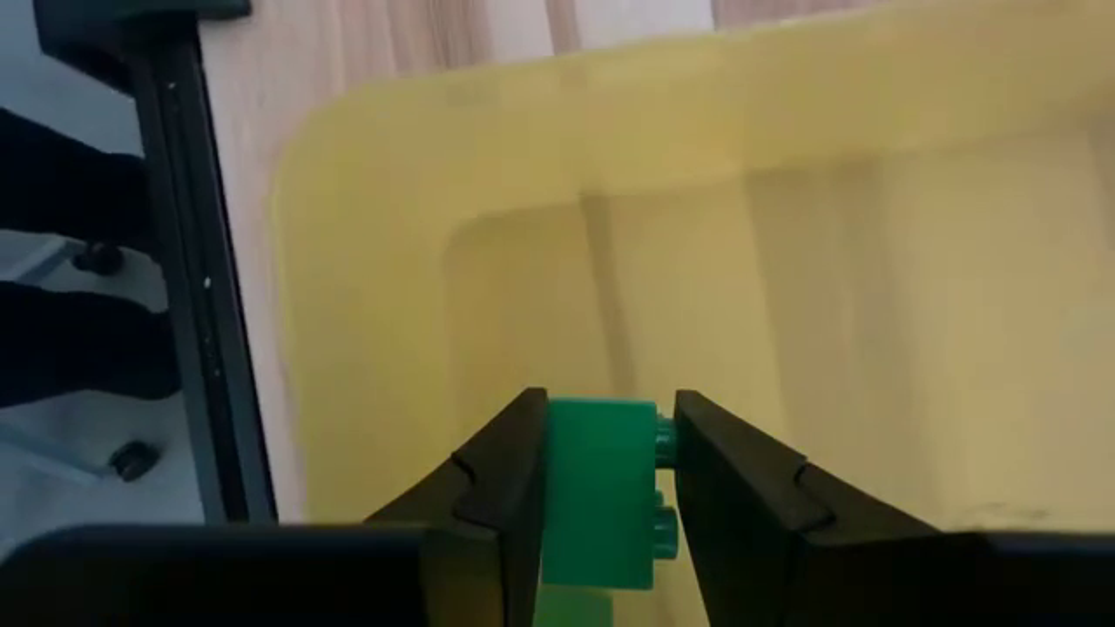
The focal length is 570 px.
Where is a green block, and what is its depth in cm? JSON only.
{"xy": [598, 537], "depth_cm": 9.6}
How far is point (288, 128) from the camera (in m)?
0.15
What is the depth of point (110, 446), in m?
1.05
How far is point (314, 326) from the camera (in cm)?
15.5
